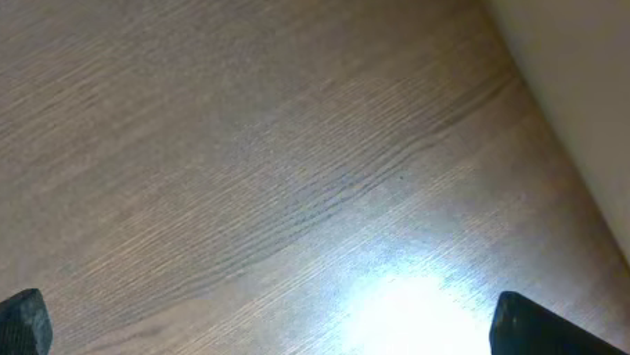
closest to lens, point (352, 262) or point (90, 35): point (90, 35)
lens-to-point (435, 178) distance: 392mm
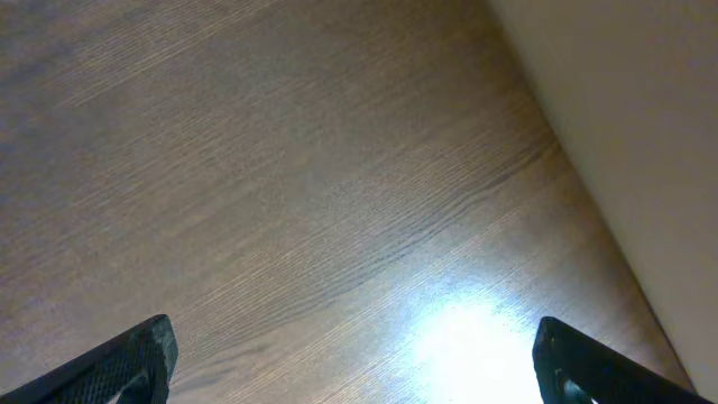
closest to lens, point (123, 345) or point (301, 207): point (123, 345)
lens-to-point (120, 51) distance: 325mm
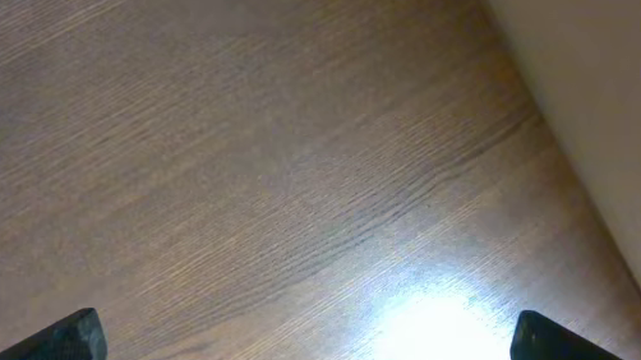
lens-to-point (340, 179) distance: 361mm
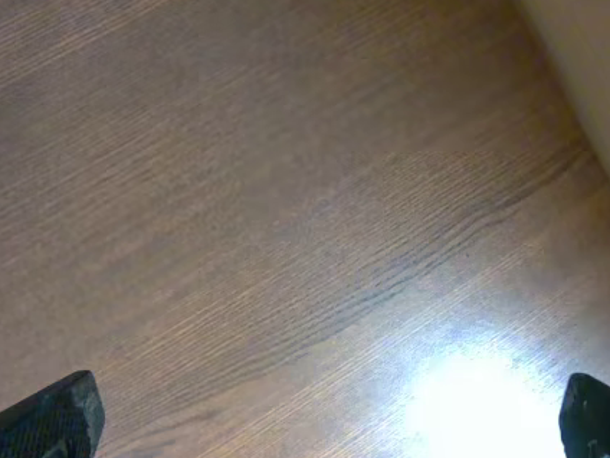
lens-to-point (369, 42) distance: 361mm
